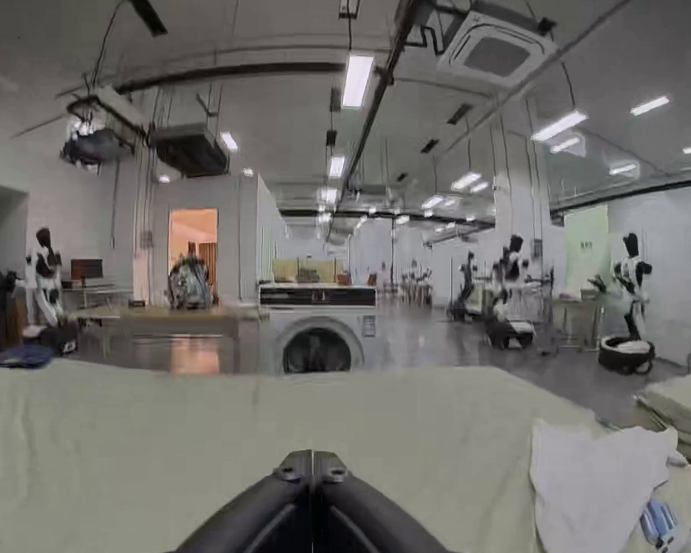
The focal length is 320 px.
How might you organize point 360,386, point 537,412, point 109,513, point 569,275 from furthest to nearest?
1. point 569,275
2. point 360,386
3. point 537,412
4. point 109,513

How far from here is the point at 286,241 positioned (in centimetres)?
790.9

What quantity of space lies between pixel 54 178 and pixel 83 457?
5.926 m

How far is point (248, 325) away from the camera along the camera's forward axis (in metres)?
1.483

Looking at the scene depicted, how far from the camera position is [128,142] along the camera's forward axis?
16.029ft

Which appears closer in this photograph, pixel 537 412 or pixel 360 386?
pixel 537 412

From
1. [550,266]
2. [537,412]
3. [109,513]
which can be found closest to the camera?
[109,513]

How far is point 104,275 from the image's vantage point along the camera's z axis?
197.60 inches

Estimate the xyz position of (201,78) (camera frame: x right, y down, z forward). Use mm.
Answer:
(-1898, -2856, 3608)

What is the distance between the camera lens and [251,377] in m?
0.933

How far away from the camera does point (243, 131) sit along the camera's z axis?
728.2cm

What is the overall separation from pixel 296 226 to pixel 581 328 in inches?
260.38

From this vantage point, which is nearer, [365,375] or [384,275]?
[365,375]

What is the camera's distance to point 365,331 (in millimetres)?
1553

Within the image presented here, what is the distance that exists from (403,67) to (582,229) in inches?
171.73

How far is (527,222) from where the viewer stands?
6041mm

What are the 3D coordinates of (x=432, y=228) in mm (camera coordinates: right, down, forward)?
(2207, -1226, 7844)

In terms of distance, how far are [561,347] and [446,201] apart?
17.014 feet

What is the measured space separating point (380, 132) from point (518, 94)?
156.33 inches

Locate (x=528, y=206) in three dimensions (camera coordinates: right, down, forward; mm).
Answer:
(3926, -1570, 6047)

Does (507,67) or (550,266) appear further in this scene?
(550,266)

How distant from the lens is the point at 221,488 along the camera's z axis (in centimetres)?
38.0

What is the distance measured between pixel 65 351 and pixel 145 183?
13.552ft
